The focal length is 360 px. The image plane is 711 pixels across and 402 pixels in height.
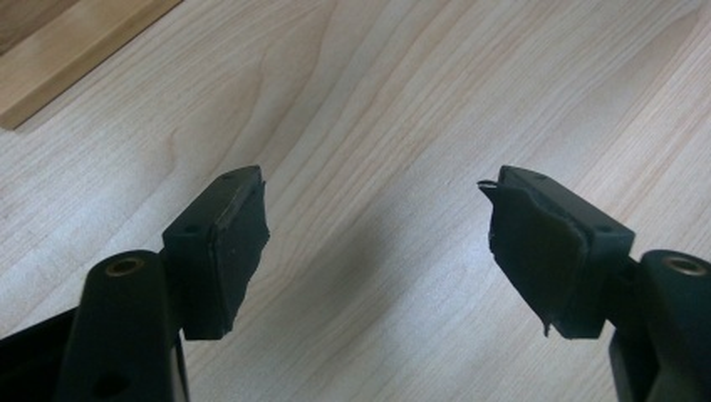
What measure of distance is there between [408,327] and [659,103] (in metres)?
0.172

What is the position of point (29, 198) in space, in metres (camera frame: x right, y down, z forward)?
(-0.133, -0.001, 0.147)

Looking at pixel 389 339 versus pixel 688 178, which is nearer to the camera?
pixel 389 339

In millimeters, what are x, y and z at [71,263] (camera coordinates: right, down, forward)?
(-114, 26, 145)

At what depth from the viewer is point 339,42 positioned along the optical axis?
0.172 m

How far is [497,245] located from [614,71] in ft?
0.483

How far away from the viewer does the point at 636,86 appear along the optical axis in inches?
7.25

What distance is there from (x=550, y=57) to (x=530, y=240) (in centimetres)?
13.7

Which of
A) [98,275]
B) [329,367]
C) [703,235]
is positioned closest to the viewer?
[98,275]

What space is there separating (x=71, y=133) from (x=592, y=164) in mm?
237

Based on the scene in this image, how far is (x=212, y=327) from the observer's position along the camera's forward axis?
0.250ft

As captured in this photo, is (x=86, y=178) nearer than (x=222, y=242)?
No

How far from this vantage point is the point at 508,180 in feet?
0.322

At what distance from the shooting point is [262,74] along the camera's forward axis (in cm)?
16.6

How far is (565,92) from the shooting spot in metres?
0.179

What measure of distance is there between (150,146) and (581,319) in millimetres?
164

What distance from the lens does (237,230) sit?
0.083 metres

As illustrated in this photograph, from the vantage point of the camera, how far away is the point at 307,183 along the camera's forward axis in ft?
0.522

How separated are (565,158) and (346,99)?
0.109 meters

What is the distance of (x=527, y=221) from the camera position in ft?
0.291

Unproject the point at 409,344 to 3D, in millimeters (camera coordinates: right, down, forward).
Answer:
(24, 60, 152)

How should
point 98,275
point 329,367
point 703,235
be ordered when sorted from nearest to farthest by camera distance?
point 98,275 → point 329,367 → point 703,235

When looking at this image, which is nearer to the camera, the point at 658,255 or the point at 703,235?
the point at 658,255
